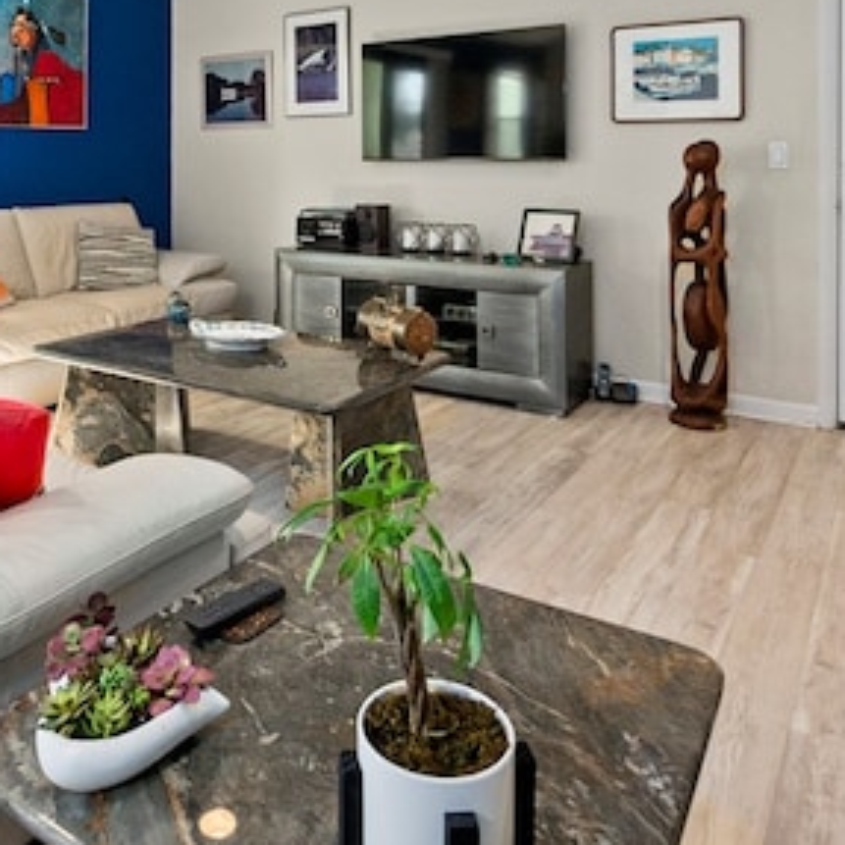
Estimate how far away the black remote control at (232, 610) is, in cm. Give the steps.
Edge pixels: (184, 629), (285, 588)
True size across the line of sight ≈ 14.9 cm
Size in the image = √((285 − 184)² + (629 − 588)²) = 109 px
Focal length ≈ 950 px
Distance = focal length × true size / size in the image = 950 × 14.9 / 109 = 129.9 cm
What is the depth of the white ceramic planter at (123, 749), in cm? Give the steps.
Edge pixels: (35, 755), (229, 709)
True size across the line of sight ≈ 19.9 cm
Size in the image = √((229 − 35)² + (755 − 709)²) = 199 px
Distance = focal length × true size / size in the image = 950 × 19.9 / 199 = 95.0 cm
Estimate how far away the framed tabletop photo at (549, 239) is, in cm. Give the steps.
Edge pixels: (518, 235), (579, 235)
True size across the line of sight ≈ 27.9 cm
Size in the image = 579 − 518 = 61 px
Distance = focal length × true size / size in the image = 950 × 27.9 / 61 = 434.5 cm
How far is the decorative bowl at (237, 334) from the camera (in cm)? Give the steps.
Edge pixels: (189, 333), (286, 335)
True size across the line of sight ≈ 31.3 cm
Size in the image = √((286 − 189)² + (335 − 333)²) = 97 px
Distance = focal length × true size / size in the image = 950 × 31.3 / 97 = 306.5 cm
